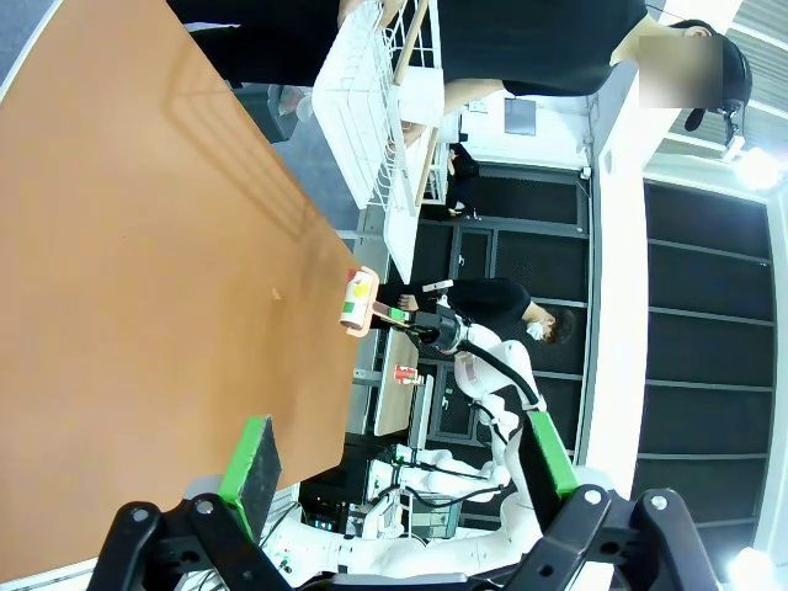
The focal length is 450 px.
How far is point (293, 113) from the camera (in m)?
1.512
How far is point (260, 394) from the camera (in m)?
0.736
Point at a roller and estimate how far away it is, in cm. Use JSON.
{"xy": [358, 303], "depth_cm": 82.1}
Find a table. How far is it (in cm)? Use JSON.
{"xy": [137, 270], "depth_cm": 41.8}
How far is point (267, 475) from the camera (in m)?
0.133
